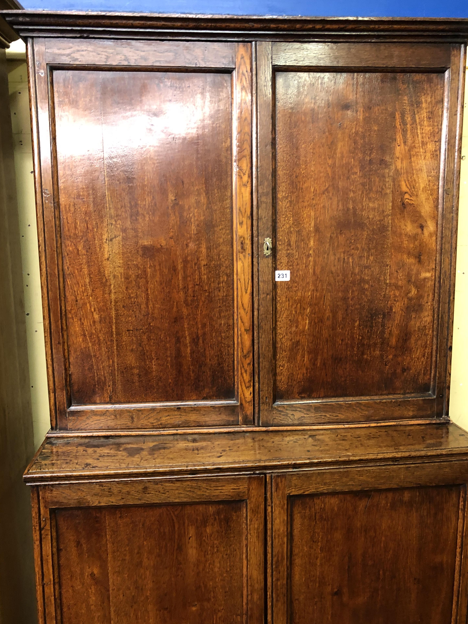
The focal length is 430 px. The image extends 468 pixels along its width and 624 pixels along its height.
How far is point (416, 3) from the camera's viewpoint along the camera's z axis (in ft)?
5.81

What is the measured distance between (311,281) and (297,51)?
739mm

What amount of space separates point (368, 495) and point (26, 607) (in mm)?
1412

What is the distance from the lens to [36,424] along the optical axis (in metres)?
1.87

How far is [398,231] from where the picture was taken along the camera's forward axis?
148 centimetres

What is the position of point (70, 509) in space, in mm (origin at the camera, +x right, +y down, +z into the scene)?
(-497, 601, 1311)

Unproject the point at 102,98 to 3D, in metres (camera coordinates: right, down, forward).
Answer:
(-0.42, -0.67, 1.37)

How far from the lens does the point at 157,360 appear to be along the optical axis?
4.84ft

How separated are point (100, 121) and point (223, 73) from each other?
422 mm

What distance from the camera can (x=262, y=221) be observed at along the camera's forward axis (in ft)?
4.68

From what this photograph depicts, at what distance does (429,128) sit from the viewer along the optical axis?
1.45 metres

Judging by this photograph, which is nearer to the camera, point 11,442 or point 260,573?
point 260,573

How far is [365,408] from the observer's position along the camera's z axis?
1.54 meters

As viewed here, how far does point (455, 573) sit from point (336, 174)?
1396mm

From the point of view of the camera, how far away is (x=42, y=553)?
130 centimetres

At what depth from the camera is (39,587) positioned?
131 centimetres

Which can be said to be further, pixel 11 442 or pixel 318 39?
pixel 11 442

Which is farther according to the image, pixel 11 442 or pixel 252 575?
pixel 11 442

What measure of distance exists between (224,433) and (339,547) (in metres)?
0.52

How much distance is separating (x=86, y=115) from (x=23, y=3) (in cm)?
71

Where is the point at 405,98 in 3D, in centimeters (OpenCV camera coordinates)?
(57, -71, 143)
